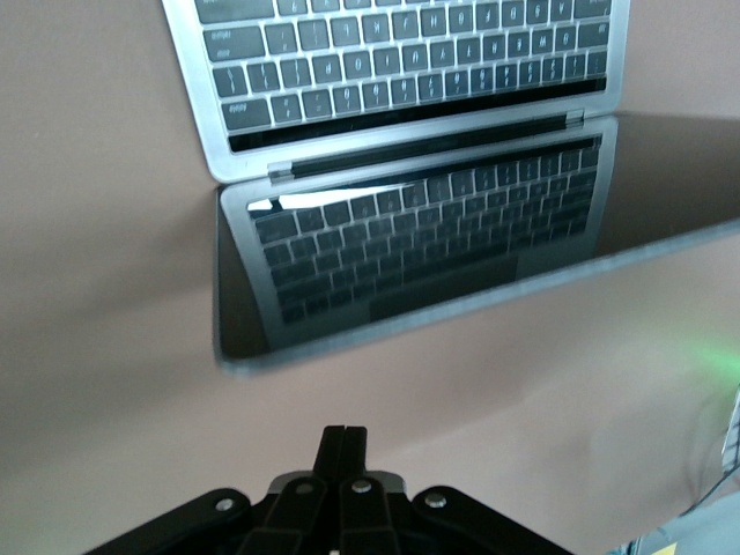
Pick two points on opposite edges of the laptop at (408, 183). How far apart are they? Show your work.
Real size ≈ 21.3 cm
Edge pixels: (221, 183), (607, 183)
Size in pixels = 607 - 221 = 386 px
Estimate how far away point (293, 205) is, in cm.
22.6
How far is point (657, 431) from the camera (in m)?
0.542
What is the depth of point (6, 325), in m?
0.269
